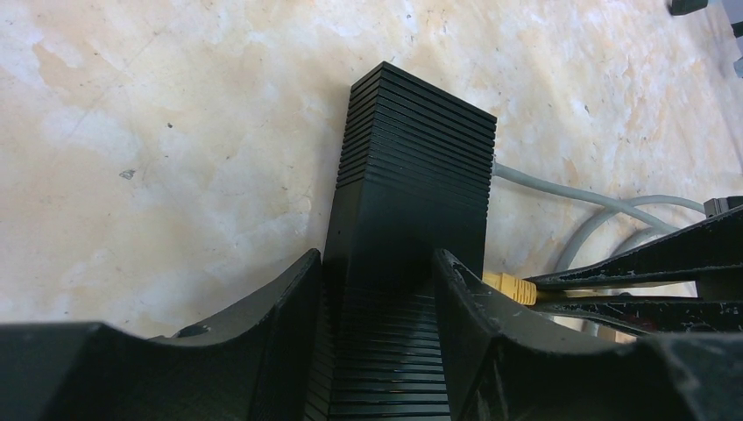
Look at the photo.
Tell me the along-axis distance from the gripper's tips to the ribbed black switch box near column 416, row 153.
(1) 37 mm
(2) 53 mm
(1)
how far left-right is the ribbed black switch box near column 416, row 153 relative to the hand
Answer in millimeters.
16 mm to the right
